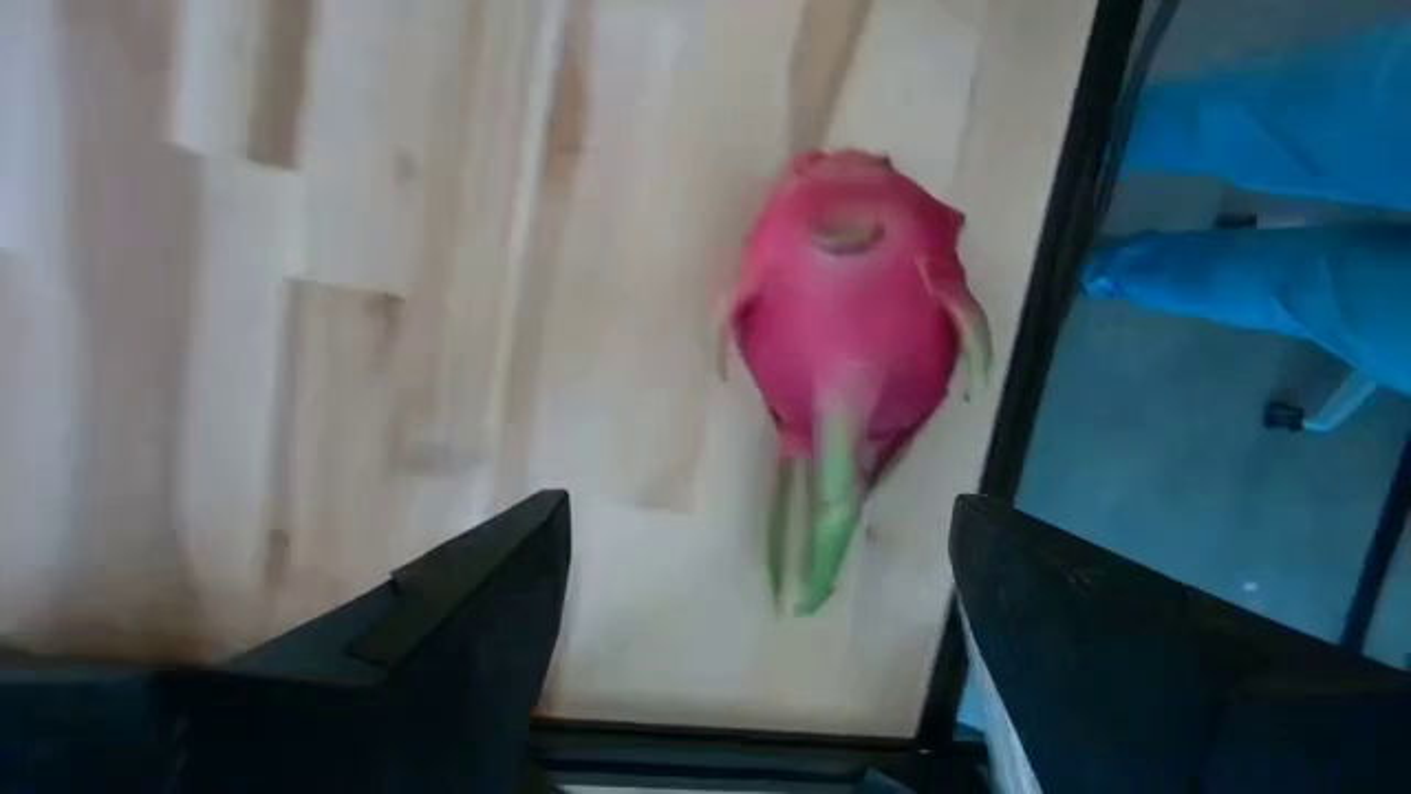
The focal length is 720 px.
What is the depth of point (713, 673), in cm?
34.1
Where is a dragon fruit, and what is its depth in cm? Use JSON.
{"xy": [854, 320], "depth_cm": 23.9}
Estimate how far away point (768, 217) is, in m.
0.257
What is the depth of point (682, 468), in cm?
31.8
